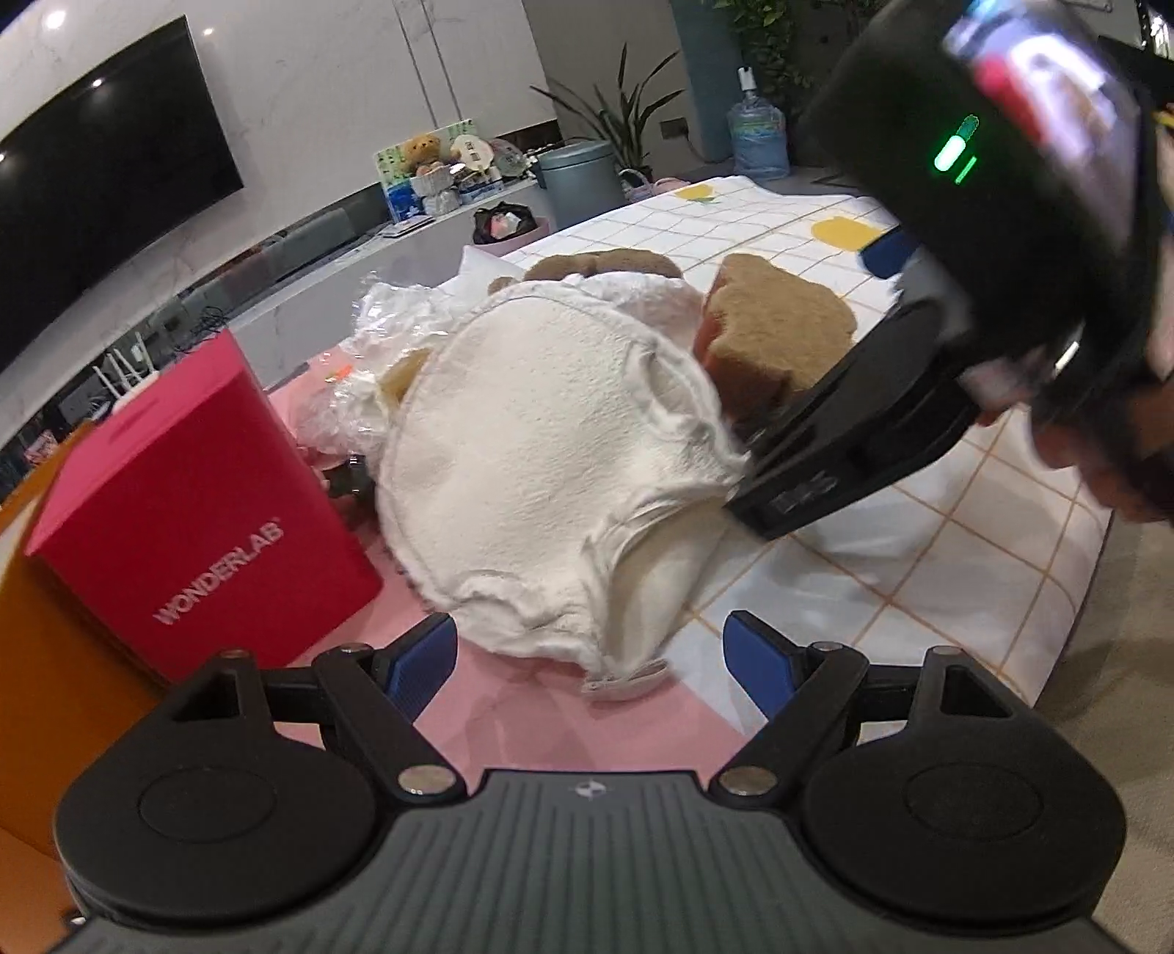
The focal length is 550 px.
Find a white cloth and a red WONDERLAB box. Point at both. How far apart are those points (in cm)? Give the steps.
White cloth: at (560, 461), depth: about 19.1 cm
Red WONDERLAB box: at (185, 521), depth: about 16.0 cm
Offset in the image plane: about 13.8 cm
Depth offset = 19.1 - 16.0 = 3.1 cm
Straight-line distance = sqrt(offset in the image plane^2 + depth offset^2) = sqrt(13.8^2 + 3.1^2) = 14.1 cm
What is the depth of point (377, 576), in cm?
23.1
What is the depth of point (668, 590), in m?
0.18
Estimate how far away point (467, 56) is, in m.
1.47
